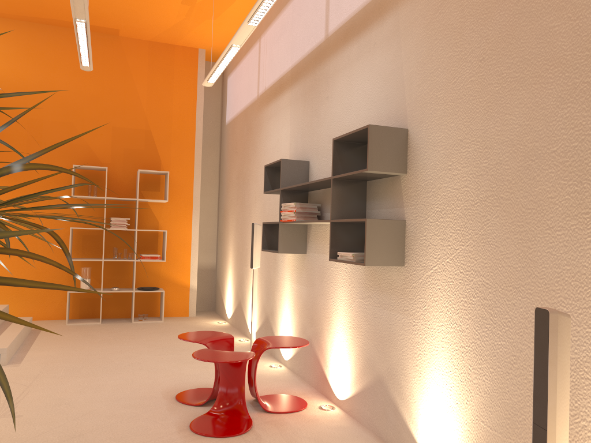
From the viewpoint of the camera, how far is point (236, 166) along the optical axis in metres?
6.82

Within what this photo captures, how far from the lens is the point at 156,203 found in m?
7.14

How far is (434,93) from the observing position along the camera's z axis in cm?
271

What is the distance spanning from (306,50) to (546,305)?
327 cm

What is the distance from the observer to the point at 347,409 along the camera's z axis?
351 cm

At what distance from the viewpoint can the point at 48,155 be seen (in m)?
6.67

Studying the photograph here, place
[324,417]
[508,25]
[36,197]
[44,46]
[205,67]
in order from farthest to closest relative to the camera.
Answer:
1. [205,67]
2. [44,46]
3. [324,417]
4. [508,25]
5. [36,197]

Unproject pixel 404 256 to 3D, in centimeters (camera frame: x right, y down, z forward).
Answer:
(62, 20, 292)

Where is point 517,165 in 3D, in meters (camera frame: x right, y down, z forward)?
(0.93, -0.24, 2.14)

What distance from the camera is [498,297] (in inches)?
87.1

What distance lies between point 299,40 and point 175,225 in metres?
3.52

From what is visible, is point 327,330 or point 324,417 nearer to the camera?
point 324,417

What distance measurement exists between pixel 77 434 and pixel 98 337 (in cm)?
282

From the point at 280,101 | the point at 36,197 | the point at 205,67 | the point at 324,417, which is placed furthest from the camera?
the point at 205,67

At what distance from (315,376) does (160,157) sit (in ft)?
14.1

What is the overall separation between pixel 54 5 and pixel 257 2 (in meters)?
3.77

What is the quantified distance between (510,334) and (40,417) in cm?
287

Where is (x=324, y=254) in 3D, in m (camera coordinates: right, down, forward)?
(0.23, 0.26, 3.98)

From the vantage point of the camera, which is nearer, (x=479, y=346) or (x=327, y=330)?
(x=479, y=346)

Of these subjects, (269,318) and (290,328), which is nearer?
(290,328)

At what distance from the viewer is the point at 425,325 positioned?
270 centimetres

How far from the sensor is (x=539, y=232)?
6.63 feet

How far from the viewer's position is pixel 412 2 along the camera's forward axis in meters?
2.94
